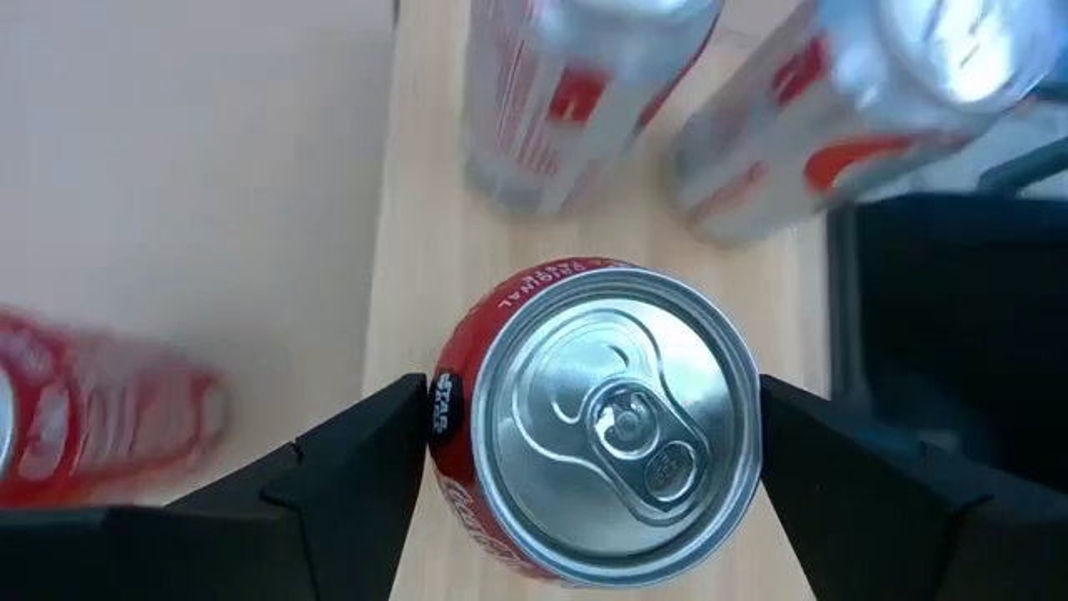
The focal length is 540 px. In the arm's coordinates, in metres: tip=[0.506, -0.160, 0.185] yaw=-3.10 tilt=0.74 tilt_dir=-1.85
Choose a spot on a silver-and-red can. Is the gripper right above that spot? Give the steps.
Silver-and-red can: at (112, 408)
Spot straight below the gripper: (589, 401)
Error right in the image ≈ -0.116 m
Error up in the image ≈ 0.007 m
Image right, in the arm's axes = (cos(yaw), sin(yaw)) = (cos(-3.10), sin(-3.10)) = (-0.999, -0.042)
Image up, in the arm's axes = (-sin(yaw), cos(yaw)) = (0.042, -0.999)
Move = error right * image right + error up * image up = -0.116 * (-0.999, -0.042) + 0.007 * (0.042, -0.999) = (0.116, -0.002) m
Goal = tip + move = (0.506, -0.160) + (0.116, -0.002) = (0.622, -0.162) m
Distance to move = sqrt(0.116^2 + (-0.002)^2) = 0.116 m
Lined up (within 0.02 m)? 0.116 >= 0.02, so no
